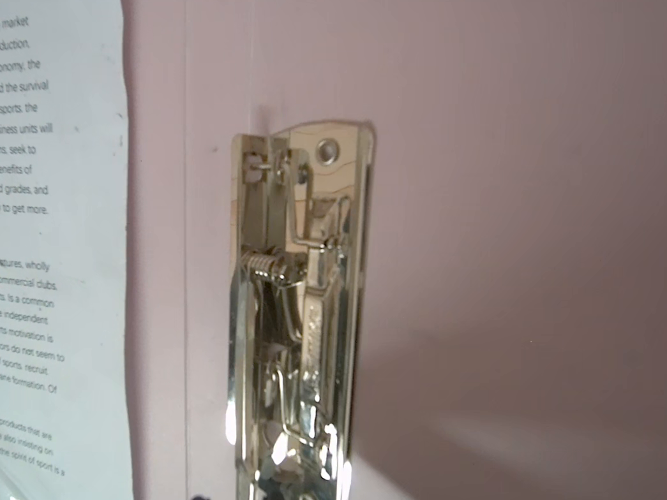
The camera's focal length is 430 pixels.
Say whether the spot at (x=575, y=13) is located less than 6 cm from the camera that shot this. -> No
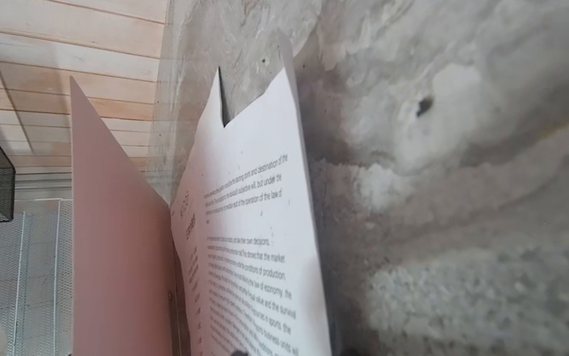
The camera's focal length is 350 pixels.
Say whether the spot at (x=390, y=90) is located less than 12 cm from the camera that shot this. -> Yes
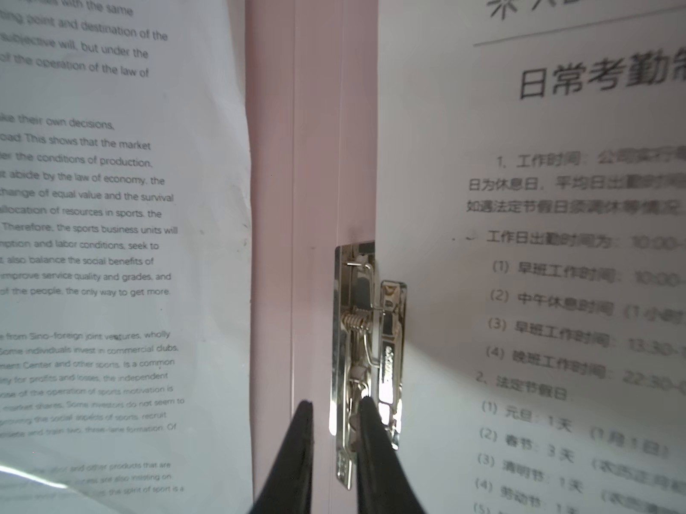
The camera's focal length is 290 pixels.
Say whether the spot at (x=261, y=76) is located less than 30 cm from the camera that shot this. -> Yes
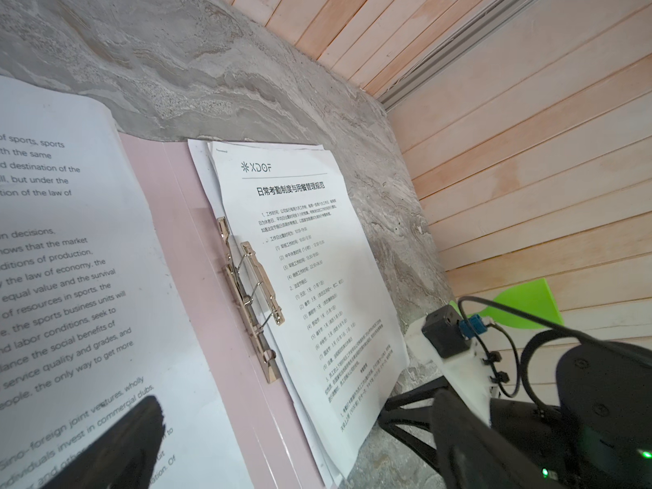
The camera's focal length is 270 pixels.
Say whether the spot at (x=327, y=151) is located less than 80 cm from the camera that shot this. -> Yes
